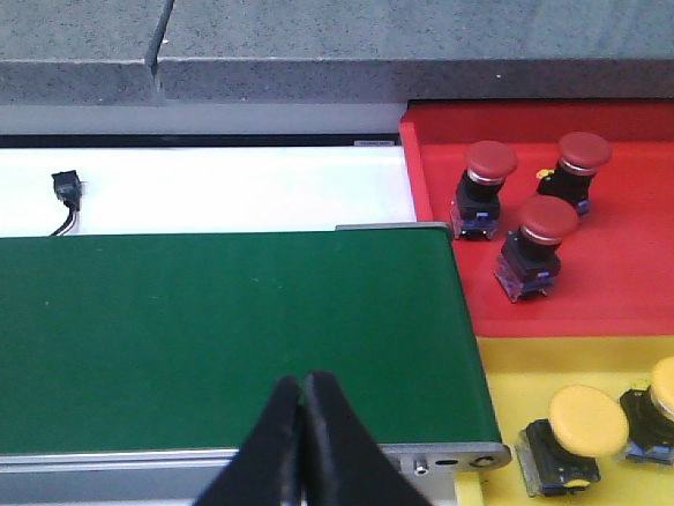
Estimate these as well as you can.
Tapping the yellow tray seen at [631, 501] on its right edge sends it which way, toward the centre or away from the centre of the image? Toward the centre
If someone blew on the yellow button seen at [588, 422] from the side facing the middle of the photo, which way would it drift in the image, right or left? Right
